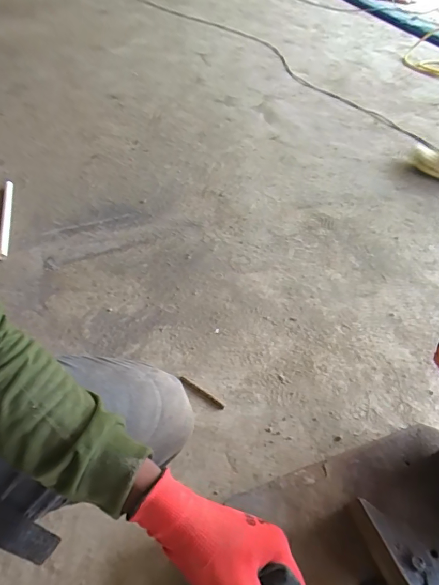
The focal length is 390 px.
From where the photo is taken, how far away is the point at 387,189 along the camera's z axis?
49.31 inches

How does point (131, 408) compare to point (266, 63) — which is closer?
point (131, 408)

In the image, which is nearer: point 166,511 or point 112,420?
point 166,511

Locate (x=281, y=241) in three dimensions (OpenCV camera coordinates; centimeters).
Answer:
(17.2, -14.5, 108.0)

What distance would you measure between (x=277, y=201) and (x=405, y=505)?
85.2cm

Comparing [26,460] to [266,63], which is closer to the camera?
[26,460]

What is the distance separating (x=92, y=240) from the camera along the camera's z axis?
3.434 feet

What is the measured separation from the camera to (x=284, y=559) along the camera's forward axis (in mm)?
319

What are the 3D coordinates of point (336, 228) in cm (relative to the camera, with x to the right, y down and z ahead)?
(34.6, -19.1, 113.8)

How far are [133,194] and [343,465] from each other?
92.6cm

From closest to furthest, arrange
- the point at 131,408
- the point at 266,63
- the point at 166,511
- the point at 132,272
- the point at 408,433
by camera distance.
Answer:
the point at 166,511 < the point at 131,408 < the point at 408,433 < the point at 132,272 < the point at 266,63

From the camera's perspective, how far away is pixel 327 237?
110.5 centimetres

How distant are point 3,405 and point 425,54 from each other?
2.474 metres

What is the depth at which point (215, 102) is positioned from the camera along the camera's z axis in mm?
1637

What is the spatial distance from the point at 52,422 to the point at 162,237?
77.2 centimetres

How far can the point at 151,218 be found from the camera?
110.1 cm

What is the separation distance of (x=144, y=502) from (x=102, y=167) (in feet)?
3.770

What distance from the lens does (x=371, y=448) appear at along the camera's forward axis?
653 mm

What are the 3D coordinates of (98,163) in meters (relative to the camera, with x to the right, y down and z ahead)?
(-0.399, -0.428, 1.260)

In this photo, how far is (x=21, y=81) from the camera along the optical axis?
1.605m

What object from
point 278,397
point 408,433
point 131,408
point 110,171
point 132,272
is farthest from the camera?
point 110,171

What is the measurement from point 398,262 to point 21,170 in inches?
45.94

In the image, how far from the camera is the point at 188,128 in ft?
4.810
